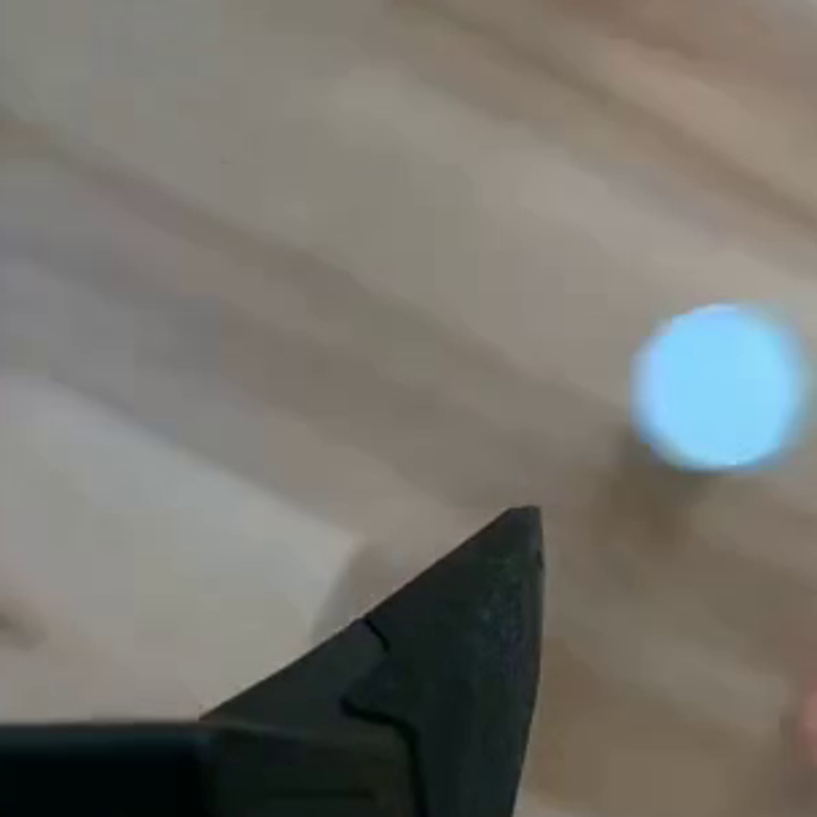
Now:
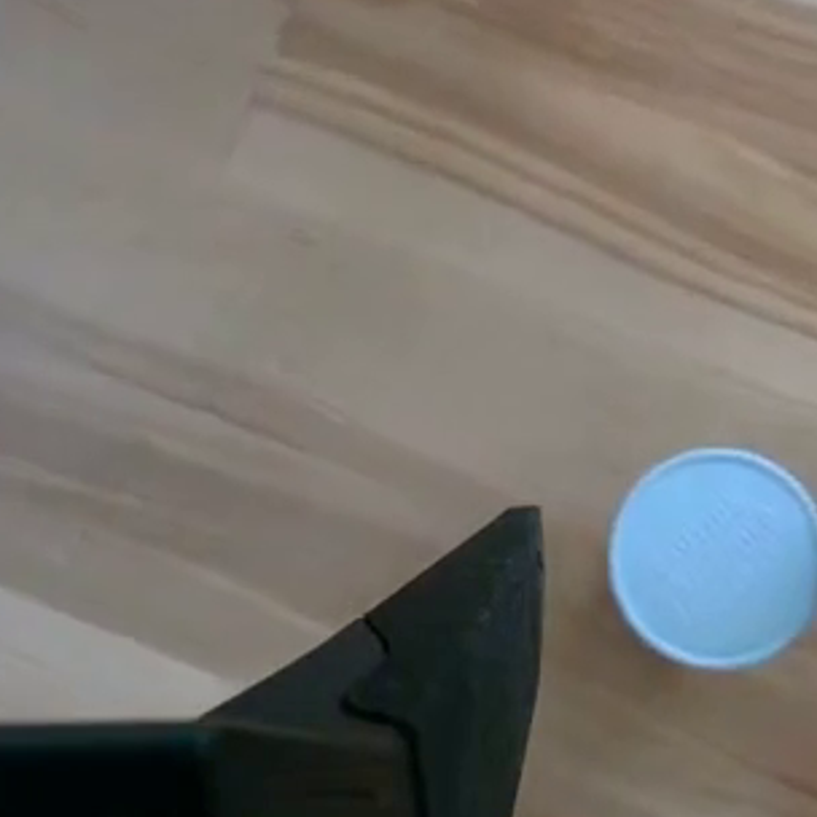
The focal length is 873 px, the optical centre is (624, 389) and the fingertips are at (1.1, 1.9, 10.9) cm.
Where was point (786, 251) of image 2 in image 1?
[790, 200]
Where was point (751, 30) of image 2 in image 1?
[772, 21]
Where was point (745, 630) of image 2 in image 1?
[748, 435]
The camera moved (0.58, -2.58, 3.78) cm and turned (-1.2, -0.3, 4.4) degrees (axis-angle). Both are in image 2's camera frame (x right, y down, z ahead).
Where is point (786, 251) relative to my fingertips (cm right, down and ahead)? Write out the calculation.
In image 1: (790, 200)
Lens distortion: small
Corrected for the turn = (790, 200) rotated by (1.2, 0.3, -4.4) degrees = (780, 168)
Shift in y = 168 − 251 = -83 px
Pixels from centre = 168 − 389 = -221 px
Depth = (focal length × move down − pixels from centre × move ahead) / shift = (873 × (-2.58) − (-221) × 3.78) / (-83) = (-2252.34 − (-835.38)) / (-83) = -1416.96 / (-83) = 17.1 cm
Right of the camera = (x − centre x) × depth / focal length = (786 − 624) × 17.1 / 873 = 3.2 cm
Down from the camera = (y − centre y) × depth / focal length = (251 − 389) × 17.1 / 873 = -2.7 cm
Offset = (right, down, depth) − fingertips = (3.2, -2.7, 17.1) − (1.1, 1.9, 10.9) = (2.1, -4.6, 6.2) cm
If I closed now, would that point be between the fingertips? no
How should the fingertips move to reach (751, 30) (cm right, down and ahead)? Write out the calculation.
In image 1: (772, 21)
Lens distortion: small
Corrected for the turn = (772, 21) rotated by (1.2, 0.3, -4.4) degrees = (748, -12)
Shift in y = -12 − 30 = -42 px
Pixels from centre = -12 − 389 = -401 px
Depth = (focal length × move down − pixels from centre × move ahead) / shift = (873 × (-2.58) − (-401) × 3.78) / (-42) = (-2252.34 − (-1515.78)) / (-42) = -736.56 / (-42) = 17.5 cm
Right of the camera = (x − centre x) × depth / focal length = (751 − 624) × 17.5 / 873 = 2.5 cm
Down from the camera = (y − centre y) × depth / focal length = (30 − 389) × 17.5 / 873 = -7.2 cm
Offset = (right, down, depth) − fingertips = (2.5, -7.2, 17.5) − (1.1, 1.9, 10.9) = (1.4, -9.1, 6.6) cm
If I closed now, would that point be between the fingertips? no
